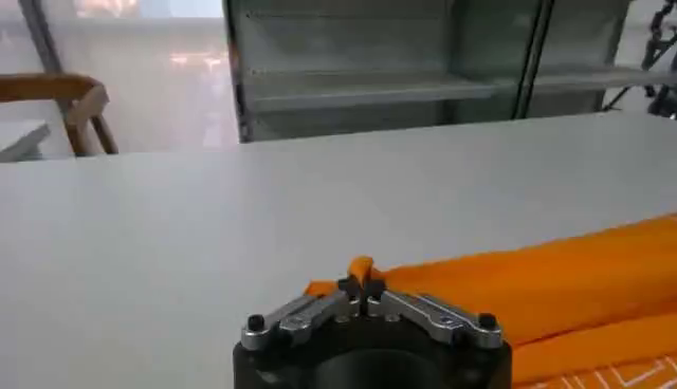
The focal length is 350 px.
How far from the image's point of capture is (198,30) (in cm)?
144.3

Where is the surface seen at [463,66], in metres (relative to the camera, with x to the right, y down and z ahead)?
(0.527, -0.565, 1.477)

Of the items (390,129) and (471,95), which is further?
(390,129)

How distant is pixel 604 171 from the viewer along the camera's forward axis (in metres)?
0.47

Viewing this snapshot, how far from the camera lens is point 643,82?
4.902ft

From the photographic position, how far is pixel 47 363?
8.43 inches

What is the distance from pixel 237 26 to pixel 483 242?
4.239ft

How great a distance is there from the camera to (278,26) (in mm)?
1326

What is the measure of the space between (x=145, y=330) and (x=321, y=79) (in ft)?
3.96

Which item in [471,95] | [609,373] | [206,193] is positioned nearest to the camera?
[609,373]

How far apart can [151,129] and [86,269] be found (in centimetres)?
151.4

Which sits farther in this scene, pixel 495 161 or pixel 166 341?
pixel 495 161

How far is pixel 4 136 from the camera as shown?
0.58 m

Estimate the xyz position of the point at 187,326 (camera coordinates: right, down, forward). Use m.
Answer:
(-0.105, 0.088, 0.239)

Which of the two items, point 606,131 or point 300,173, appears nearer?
point 300,173

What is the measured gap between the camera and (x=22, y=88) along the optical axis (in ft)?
4.06

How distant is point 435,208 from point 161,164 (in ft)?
1.21

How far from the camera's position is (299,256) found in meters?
0.31

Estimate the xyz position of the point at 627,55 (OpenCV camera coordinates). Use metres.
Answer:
(1.546, -0.770, 1.860)

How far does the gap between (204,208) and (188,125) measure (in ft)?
4.63

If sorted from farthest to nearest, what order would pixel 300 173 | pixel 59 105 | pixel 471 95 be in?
pixel 59 105 > pixel 471 95 > pixel 300 173

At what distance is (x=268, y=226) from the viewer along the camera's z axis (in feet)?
1.14

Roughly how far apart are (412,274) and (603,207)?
0.925 ft
